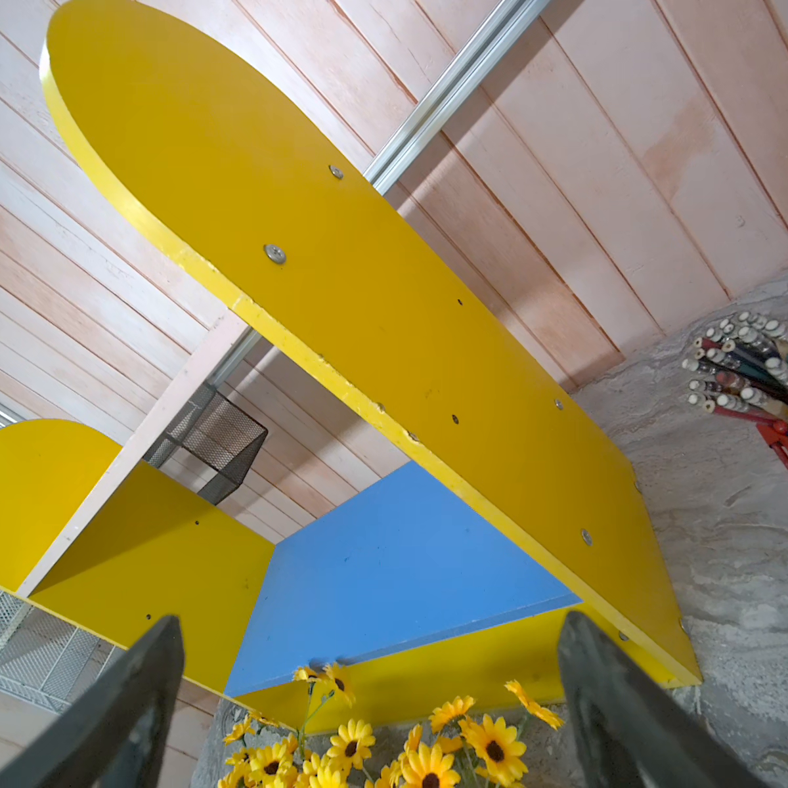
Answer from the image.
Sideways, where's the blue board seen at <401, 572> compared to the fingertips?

Laterally, the blue board lies away from the gripper tips by 2.4 centimetres to the right.

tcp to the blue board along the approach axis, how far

The approach depth from the fingertips to the blue board is about 25.0 centimetres.

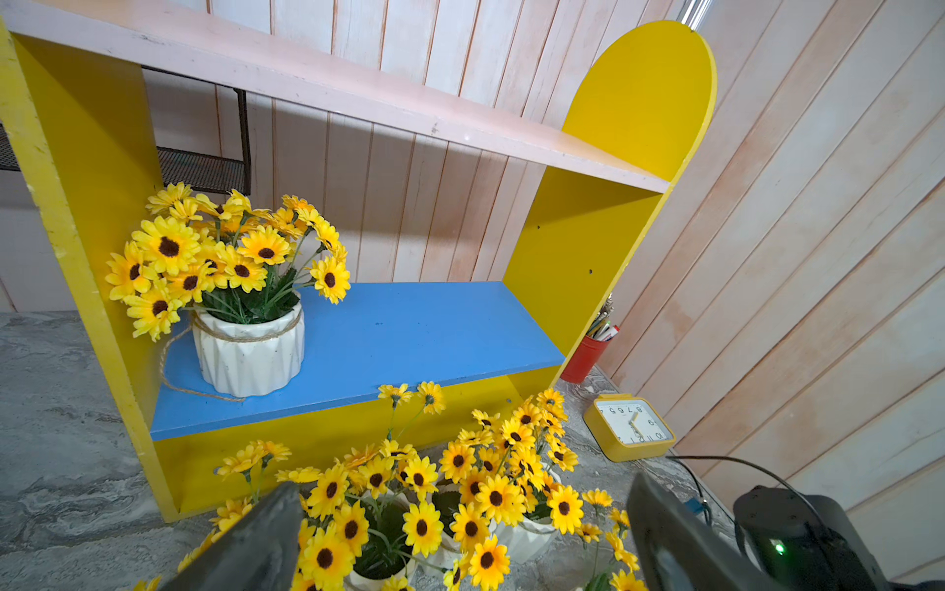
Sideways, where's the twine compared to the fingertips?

Laterally, the twine lies away from the gripper tips by 25.5 centimetres to the left.

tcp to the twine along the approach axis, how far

The approach depth from the fingertips to the twine is about 16.6 centimetres.

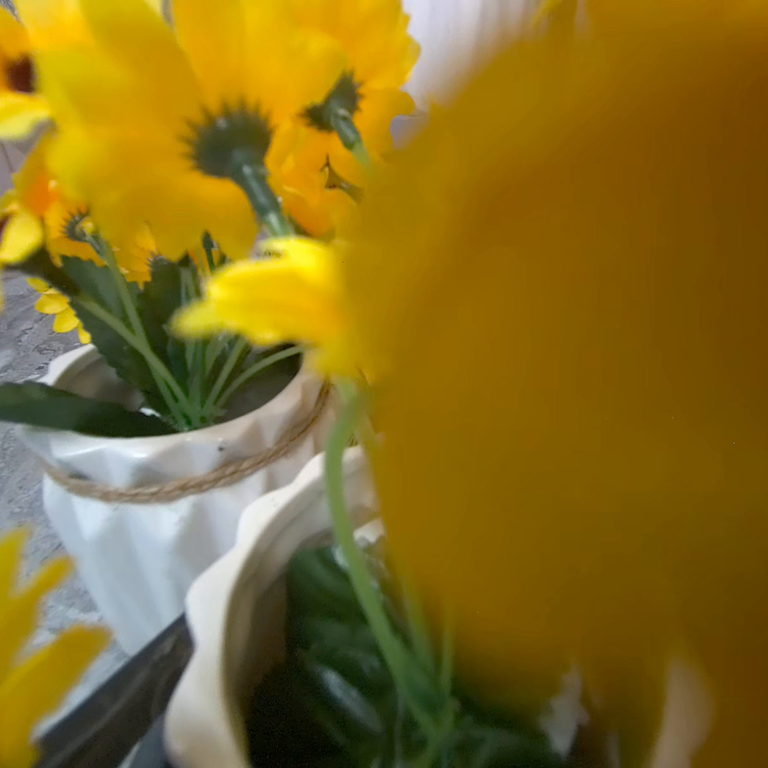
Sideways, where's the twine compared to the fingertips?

Laterally, the twine lies away from the gripper tips by 6.7 centimetres to the left.

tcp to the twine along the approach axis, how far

The approach depth from the fingertips to the twine is about 2.1 centimetres.

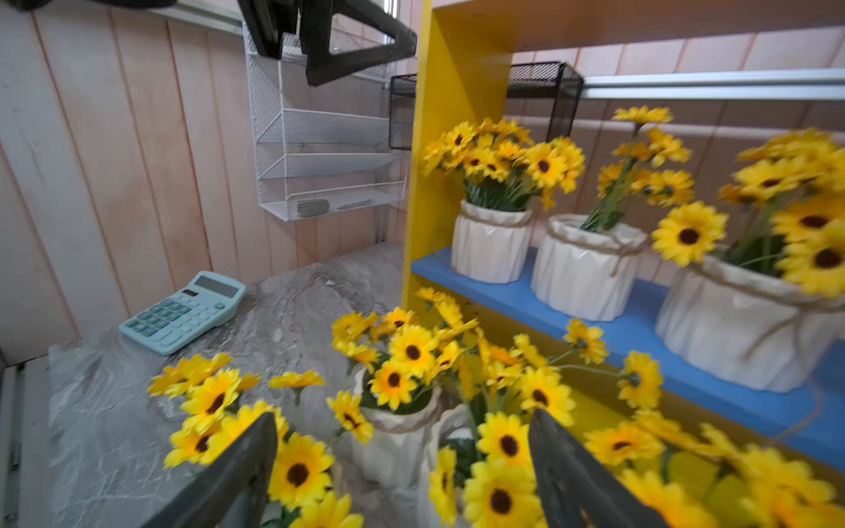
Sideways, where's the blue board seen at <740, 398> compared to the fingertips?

Laterally, the blue board seen at <740, 398> lies away from the gripper tips by 24.5 centimetres to the right.

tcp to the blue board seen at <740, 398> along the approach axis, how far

The approach depth from the fingertips to the blue board seen at <740, 398> is about 9.1 centimetres.

